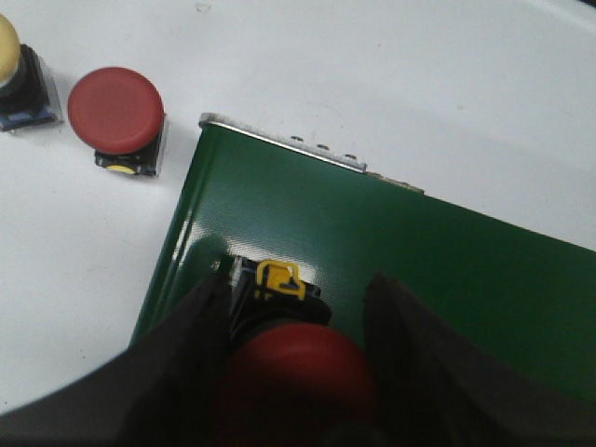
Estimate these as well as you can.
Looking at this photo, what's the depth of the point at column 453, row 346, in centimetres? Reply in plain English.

In this image, the depth of the point at column 453, row 346 is roughly 9 cm.

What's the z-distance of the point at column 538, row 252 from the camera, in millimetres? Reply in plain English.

The camera sees the point at column 538, row 252 at a depth of 234 mm.

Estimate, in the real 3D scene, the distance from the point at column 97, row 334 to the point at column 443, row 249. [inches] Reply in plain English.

In the real scene, the point at column 97, row 334 and the point at column 443, row 249 are separated by 7 in, point to point.

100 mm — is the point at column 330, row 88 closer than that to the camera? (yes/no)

No

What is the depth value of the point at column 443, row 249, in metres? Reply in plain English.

The depth of the point at column 443, row 249 is 0.22 m.

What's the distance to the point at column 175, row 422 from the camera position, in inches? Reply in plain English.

The depth of the point at column 175, row 422 is 3 in.

